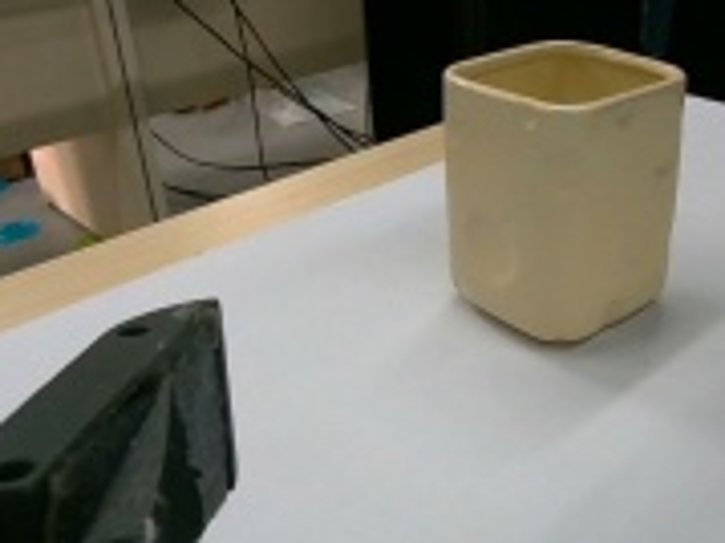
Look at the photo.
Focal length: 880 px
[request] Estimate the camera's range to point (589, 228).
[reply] 13.6 in.
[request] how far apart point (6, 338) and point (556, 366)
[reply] 9.7 in.
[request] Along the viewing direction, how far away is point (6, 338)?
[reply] 16.6 in.
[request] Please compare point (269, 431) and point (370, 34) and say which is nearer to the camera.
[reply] Point (269, 431).
